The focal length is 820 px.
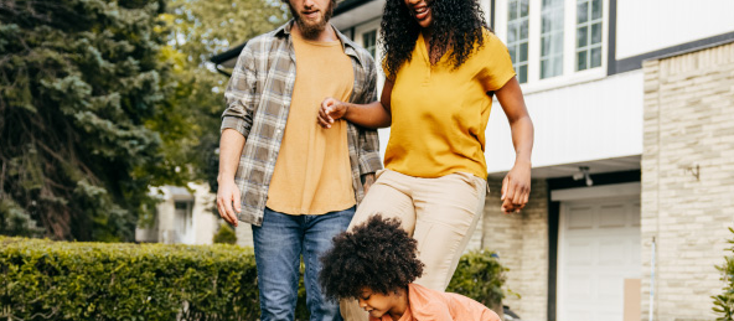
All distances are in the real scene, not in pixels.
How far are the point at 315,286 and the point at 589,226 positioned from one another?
12.8 m

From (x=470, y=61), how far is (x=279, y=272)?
1.40 m

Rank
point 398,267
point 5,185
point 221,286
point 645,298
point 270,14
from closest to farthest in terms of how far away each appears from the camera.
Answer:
point 398,267 → point 221,286 → point 645,298 → point 5,185 → point 270,14

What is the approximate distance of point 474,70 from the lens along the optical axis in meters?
3.79

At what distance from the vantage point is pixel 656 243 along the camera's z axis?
1277 centimetres

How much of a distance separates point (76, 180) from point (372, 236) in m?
17.7

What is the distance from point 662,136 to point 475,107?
9.88m

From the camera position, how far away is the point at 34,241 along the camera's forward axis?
802cm

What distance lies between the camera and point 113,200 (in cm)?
2068

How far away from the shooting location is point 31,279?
290 inches

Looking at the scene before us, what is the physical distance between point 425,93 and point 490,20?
12.7 m

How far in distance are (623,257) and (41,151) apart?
539 inches

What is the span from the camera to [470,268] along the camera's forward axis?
9960 millimetres

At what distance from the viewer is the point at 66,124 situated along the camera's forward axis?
20.0 meters

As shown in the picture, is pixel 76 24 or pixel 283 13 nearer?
pixel 76 24

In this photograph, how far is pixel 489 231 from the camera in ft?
53.9

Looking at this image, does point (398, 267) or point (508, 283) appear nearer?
point (398, 267)

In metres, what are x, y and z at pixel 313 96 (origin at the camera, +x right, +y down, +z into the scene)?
(-0.28, -0.33, 4.24)

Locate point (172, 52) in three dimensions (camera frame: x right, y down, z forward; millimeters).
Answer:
(-6711, -3732, 28656)

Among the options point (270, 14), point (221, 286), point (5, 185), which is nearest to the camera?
point (221, 286)

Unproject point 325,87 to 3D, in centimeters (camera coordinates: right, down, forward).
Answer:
(-22, -38, 427)

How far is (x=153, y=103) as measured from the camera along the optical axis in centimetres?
2079

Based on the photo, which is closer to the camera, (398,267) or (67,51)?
(398,267)
